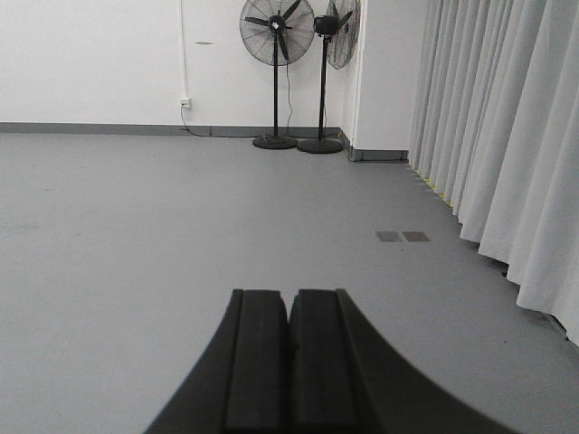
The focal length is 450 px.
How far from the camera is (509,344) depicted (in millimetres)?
1521

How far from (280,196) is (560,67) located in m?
1.581

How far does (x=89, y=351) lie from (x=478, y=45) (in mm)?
2184

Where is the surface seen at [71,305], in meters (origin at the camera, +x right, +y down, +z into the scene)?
(-0.804, 0.381, 1.682)

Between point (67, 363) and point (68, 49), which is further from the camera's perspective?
point (68, 49)

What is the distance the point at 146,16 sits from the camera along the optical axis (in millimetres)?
3729

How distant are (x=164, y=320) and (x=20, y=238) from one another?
1.046 m

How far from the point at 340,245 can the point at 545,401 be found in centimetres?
105.9

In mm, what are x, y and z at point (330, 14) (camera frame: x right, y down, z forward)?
(342, -1530, 3666)

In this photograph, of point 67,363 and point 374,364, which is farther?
point 67,363

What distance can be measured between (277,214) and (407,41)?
158.1 cm

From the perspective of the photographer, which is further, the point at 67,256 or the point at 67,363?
the point at 67,256

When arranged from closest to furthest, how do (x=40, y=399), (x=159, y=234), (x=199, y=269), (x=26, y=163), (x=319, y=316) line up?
1. (x=319, y=316)
2. (x=40, y=399)
3. (x=199, y=269)
4. (x=159, y=234)
5. (x=26, y=163)

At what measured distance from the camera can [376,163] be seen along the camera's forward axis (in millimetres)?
3420

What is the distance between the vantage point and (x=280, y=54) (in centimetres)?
373.1

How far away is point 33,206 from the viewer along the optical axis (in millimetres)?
2541

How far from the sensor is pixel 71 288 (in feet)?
5.831

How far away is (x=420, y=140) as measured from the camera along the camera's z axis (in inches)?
121.52

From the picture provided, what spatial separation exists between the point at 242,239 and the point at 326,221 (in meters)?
0.487

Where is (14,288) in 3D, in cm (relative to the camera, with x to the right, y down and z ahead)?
(-106.4, 33.7, 177.0)

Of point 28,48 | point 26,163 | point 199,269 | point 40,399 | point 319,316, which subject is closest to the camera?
point 319,316

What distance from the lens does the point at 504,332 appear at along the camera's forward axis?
5.189 feet

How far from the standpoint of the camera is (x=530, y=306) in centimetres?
163.0
